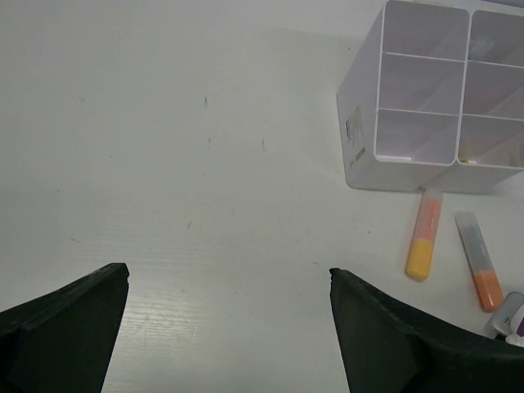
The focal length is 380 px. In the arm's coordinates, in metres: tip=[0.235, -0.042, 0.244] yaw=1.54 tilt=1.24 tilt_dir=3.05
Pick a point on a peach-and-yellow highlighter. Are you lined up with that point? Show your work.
Peach-and-yellow highlighter: at (421, 249)
Where the gripper would land if it went straight down: (193, 331)
Error right in the image ≈ 0.246 m
Error up in the image ≈ 0.093 m
Image right, in the arm's axes = (cos(yaw), sin(yaw)) = (cos(1.54), sin(1.54)) = (0.031, 1.000)
Image up, in the arm's axes = (-sin(yaw), cos(yaw)) = (-1.000, 0.031)
Move = error right × image right + error up × image up = 0.246 × (0.031, 1.000) + 0.093 × (-1.000, 0.031) = (-0.085, 0.249) m
Goal = tip + move = (0.235, -0.042) + (-0.085, 0.249) = (0.150, 0.207) m
Distance to move = √((-0.085)² + 0.249²) = 0.263 m
Lined up (within 0.02 m)? 0.263 ≥ 0.02, so no
